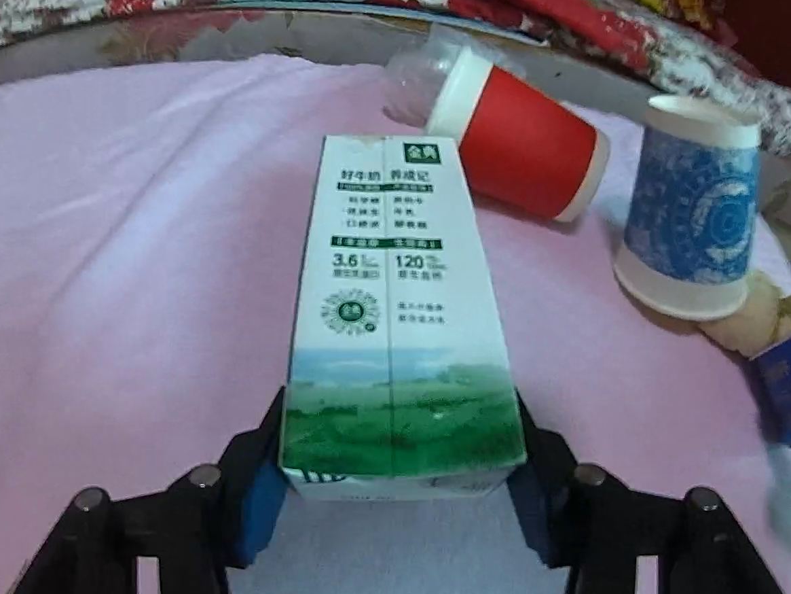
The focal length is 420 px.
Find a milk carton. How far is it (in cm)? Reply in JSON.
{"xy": [397, 315], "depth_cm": 10.6}
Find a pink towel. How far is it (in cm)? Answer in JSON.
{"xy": [68, 267], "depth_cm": 13.9}
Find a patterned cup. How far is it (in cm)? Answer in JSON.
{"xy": [689, 213], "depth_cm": 13.3}
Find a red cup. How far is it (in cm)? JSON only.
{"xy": [526, 151], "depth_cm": 15.9}
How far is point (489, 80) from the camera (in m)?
0.157
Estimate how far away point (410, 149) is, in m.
0.156
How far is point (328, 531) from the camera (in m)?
0.103
